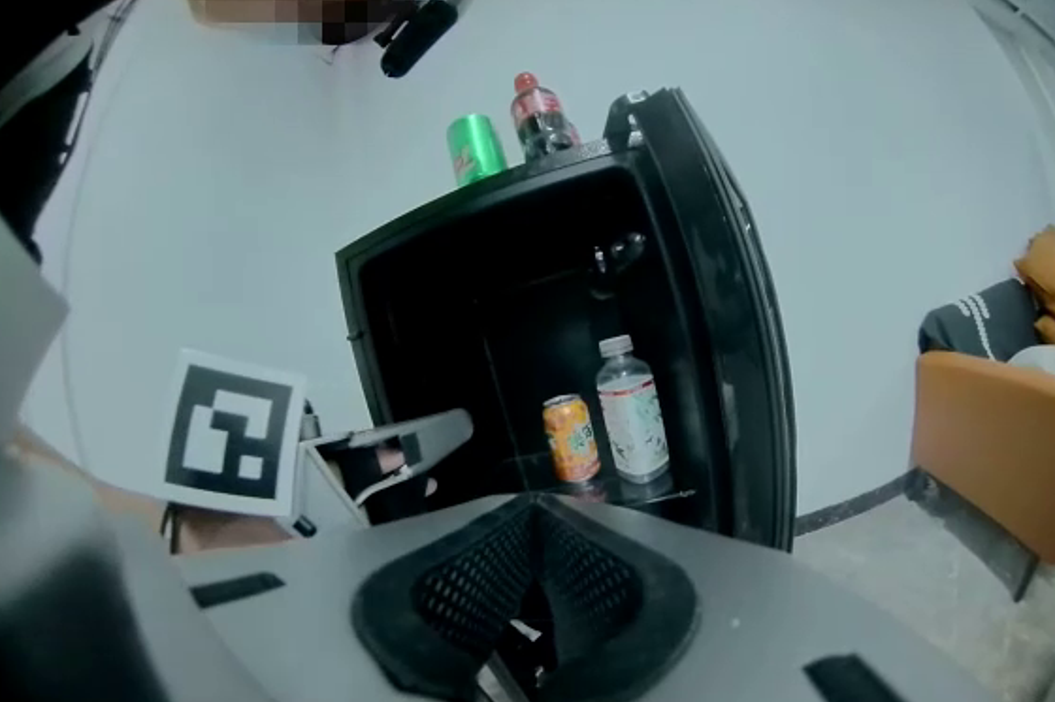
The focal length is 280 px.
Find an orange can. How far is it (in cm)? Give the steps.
Pixel: (573, 441)
Opposite edges: (549, 445), (595, 436)
Apparent size = sqrt((595 - 549)^2 + (445 - 436)^2) = 47 px
Physical size: about 6.2 cm
Distance from the camera = focal length * physical size / apparent size = 280 * 6.2 / 47 = 36.9 cm
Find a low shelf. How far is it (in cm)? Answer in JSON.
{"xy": [667, 494], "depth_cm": 28.7}
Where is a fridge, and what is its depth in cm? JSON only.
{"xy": [449, 320], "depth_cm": 46.0}
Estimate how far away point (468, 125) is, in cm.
26.6
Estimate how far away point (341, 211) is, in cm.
92.0
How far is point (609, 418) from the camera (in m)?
0.337
